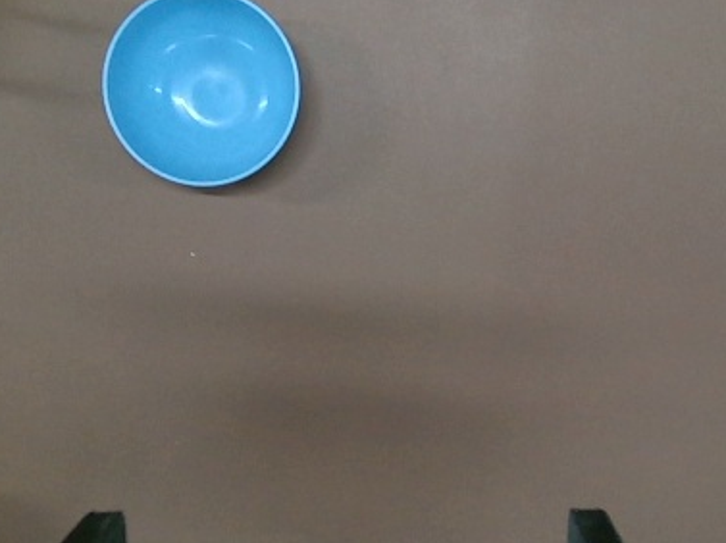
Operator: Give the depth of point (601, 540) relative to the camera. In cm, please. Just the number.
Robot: 13.2
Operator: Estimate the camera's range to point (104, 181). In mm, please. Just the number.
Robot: 572
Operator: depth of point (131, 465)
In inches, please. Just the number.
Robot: 24.0
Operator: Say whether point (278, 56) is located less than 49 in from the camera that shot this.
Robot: yes
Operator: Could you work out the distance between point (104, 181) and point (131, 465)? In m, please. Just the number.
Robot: 0.226
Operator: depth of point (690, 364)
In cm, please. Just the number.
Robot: 58.0
